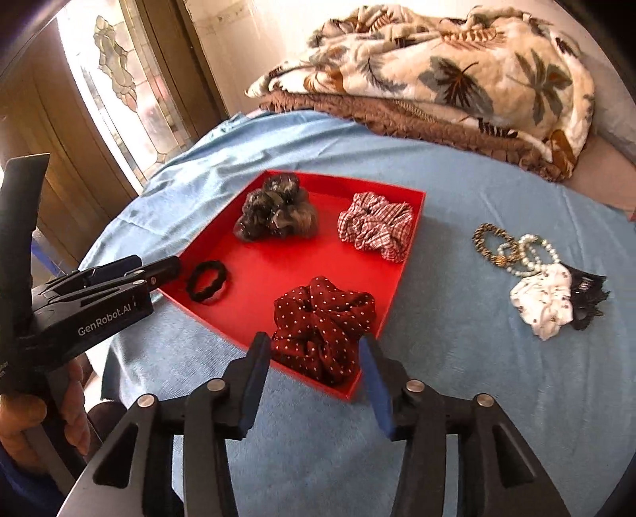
Suppose someone exchanges the positions of the red checked scrunchie seen at x=376, y=227 and the grey-black scrunchie seen at x=276, y=213; where would the red checked scrunchie seen at x=376, y=227 sit relative to the grey-black scrunchie seen at x=276, y=213 in the photo, left or right?

left

Does a band rising from the image's bottom edge touch the dark red dotted scrunchie seen at x=322, y=328 before it touches the red checked scrunchie seen at x=376, y=227?

yes

In a depth visualization where nearer surfaces are drawn brighter, which would appear brighter, the grey-black scrunchie seen at x=276, y=213 or the dark red dotted scrunchie seen at x=322, y=328?

the dark red dotted scrunchie

